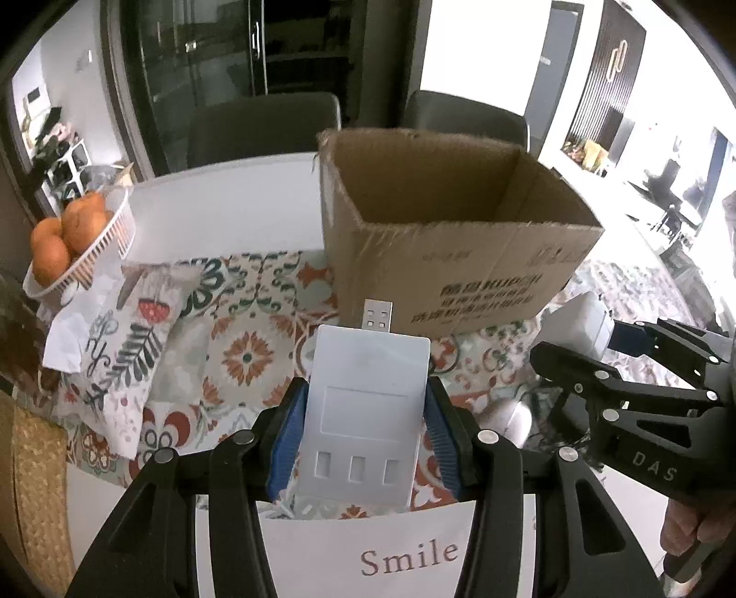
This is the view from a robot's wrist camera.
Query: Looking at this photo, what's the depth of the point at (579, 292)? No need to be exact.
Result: 34 centimeters
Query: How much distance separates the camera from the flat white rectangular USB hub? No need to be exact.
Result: 11 centimeters
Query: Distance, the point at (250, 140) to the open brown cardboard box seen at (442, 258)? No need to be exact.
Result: 56 centimeters
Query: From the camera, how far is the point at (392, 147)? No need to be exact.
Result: 24 centimeters
